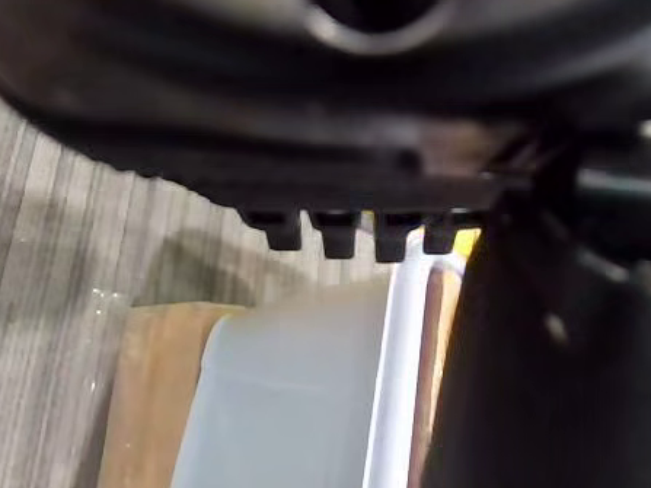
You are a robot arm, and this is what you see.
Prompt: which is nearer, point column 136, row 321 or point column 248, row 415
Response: Point column 248, row 415

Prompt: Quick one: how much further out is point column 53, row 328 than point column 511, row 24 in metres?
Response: ~0.603 metres

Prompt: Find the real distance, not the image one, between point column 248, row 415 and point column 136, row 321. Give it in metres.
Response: ~0.325 metres

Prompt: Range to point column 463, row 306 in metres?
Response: ~0.063 metres

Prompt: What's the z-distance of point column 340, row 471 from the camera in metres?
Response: ~0.343 metres

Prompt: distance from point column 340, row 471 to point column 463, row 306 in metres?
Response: ~0.331 metres

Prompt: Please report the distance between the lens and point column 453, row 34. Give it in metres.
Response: ~0.043 metres

